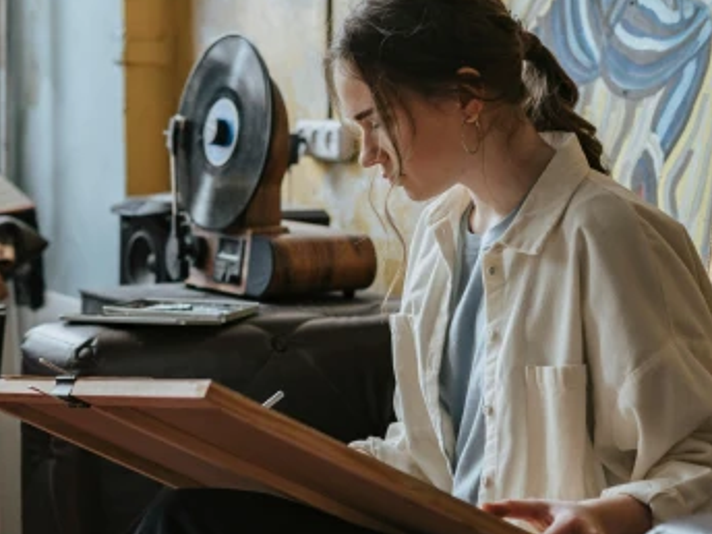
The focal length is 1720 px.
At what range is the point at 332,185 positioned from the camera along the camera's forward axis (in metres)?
3.63

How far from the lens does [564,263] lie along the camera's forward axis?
1975 millimetres

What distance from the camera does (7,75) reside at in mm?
4495

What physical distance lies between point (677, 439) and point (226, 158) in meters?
1.41

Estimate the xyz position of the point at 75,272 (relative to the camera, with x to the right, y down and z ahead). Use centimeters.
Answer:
(-70, 1, 429)

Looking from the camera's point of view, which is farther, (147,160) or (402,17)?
(147,160)

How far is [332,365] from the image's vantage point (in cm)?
274

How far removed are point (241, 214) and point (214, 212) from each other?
105mm

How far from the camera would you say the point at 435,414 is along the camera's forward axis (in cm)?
221

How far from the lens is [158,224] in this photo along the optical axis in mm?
3500

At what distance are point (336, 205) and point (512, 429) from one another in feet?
5.44

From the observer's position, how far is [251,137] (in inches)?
119

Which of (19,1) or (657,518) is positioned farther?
(19,1)

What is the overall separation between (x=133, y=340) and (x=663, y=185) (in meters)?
0.84

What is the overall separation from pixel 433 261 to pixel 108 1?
2.06 meters

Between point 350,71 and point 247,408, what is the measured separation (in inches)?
28.8

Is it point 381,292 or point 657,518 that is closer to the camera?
point 657,518

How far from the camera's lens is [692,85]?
2.58 meters

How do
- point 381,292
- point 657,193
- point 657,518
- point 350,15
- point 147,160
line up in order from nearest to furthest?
point 657,518
point 350,15
point 657,193
point 381,292
point 147,160

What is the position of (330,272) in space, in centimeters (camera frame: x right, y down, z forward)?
(-5, 1, 304)

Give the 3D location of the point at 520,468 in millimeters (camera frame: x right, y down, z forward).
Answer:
(187, 231, 2005)

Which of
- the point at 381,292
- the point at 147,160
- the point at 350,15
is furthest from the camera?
the point at 147,160

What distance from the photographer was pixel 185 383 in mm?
1451
